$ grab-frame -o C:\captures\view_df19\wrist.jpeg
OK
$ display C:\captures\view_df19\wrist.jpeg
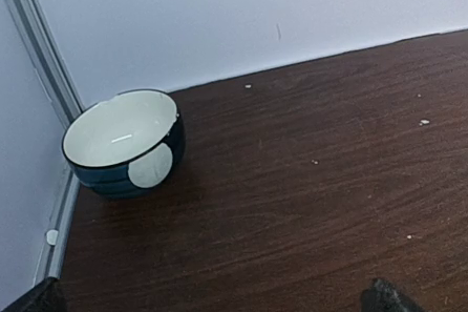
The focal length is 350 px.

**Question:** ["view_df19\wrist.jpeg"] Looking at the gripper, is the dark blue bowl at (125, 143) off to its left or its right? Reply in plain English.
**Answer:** Compared with the jaws, the dark blue bowl at (125, 143) is off to the left.

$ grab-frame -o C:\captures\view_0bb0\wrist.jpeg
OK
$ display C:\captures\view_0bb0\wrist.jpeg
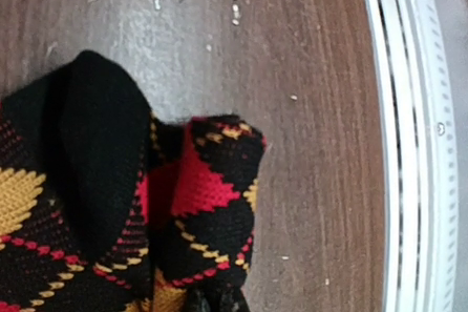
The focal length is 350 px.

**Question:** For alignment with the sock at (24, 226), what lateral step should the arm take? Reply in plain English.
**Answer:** Centering the tool tip on the sock at (24, 226) calls for a sideways translation of 4.5 cm to the left.

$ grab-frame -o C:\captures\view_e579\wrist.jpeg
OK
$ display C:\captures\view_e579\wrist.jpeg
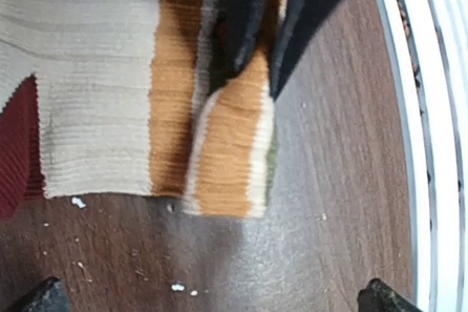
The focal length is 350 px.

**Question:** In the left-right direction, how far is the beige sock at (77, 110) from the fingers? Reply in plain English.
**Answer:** With respect to the gripper tips, the lateral displacement of the beige sock at (77, 110) is 4.9 cm to the left.

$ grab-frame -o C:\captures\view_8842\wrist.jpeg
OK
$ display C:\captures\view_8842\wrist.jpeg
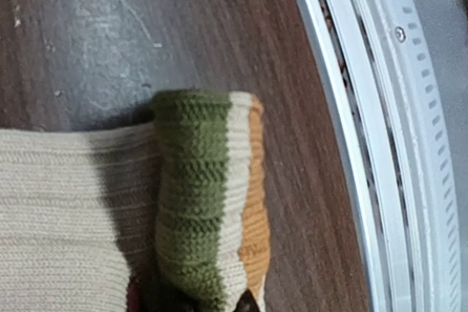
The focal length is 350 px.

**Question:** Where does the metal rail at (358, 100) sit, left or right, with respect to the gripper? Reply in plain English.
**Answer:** The metal rail at (358, 100) is positioned to the gripper's right.

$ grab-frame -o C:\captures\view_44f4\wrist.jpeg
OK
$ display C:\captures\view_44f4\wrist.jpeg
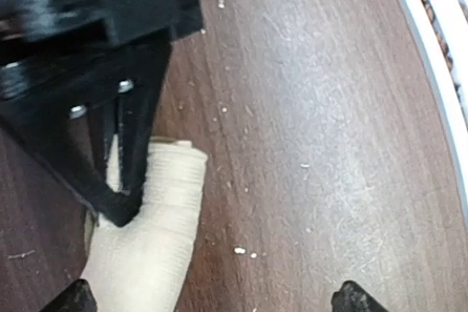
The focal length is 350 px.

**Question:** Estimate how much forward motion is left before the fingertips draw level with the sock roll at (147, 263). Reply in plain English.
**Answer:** The sock roll at (147, 263) lies ahead of the gripper tips, along the gripper axis, by 3.2 cm.

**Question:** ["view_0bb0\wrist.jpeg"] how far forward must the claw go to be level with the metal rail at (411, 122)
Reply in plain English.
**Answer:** Measured along the approach axis, the fingertips are short of the metal rail at (411, 122) by 12.6 cm.

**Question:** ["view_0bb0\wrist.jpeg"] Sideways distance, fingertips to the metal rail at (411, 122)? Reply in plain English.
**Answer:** The side offset from the fingertips to the metal rail at (411, 122) works out to 12.9 cm to the right.

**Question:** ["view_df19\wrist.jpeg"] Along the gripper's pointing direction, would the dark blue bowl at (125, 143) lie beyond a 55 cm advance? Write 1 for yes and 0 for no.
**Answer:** 0

